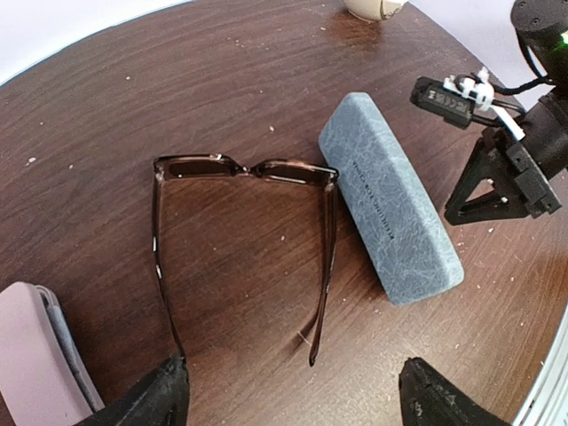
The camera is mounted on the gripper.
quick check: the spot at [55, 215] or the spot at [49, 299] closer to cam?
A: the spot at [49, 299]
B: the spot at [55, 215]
A: the spot at [49, 299]

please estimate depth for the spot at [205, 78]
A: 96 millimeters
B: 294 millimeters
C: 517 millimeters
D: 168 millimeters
B: 294 millimeters

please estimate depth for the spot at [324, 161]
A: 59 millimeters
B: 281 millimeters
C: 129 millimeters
B: 281 millimeters

